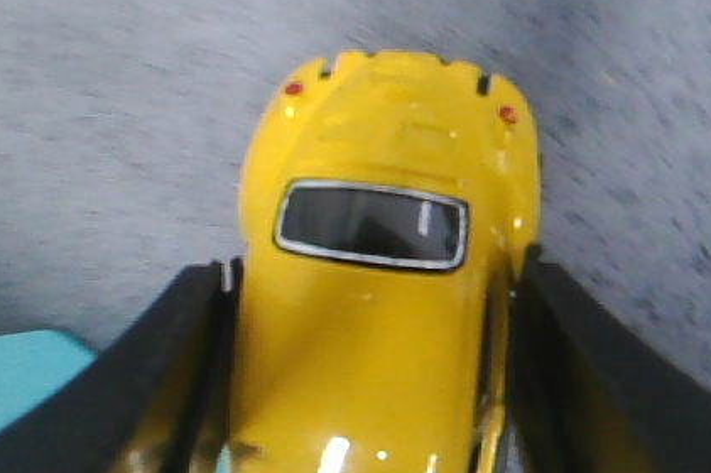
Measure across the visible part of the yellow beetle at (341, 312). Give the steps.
Physical span ≈ 3.7 cm
Endpoints: (241, 307), (506, 321)
Span in the image = √((506 − 241)² + (321 − 307)²) = 265 px
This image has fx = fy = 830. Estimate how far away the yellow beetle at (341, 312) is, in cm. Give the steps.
Depth = focal length × physical span ÷ span in the image = 830 × 3.7 ÷ 265 = 11.6 cm
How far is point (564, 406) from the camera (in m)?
0.095
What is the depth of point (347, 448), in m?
0.105
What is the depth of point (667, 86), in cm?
23.4
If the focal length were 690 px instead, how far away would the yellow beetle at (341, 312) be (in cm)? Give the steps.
Depth = focal length × physical span ÷ span in the image = 690 × 3.7 ÷ 265 = 9.6 cm
